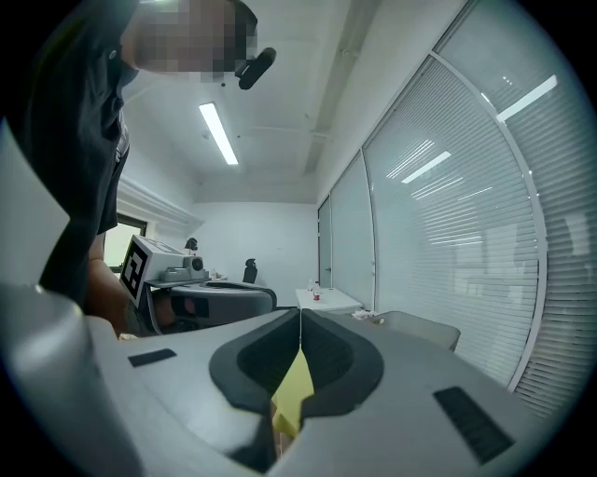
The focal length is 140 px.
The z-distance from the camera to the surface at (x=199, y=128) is 180.7 cm.
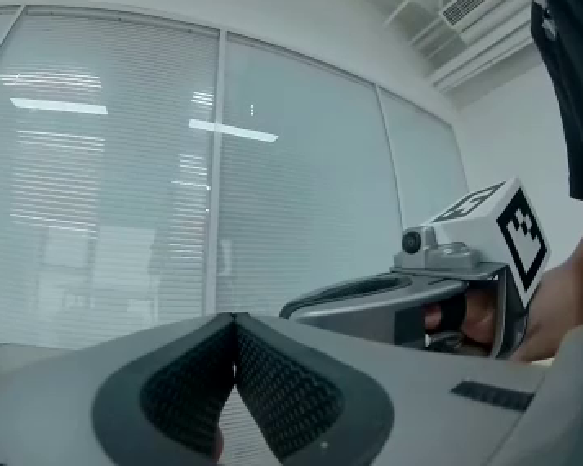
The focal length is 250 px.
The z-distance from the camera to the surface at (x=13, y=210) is 51.8 cm.
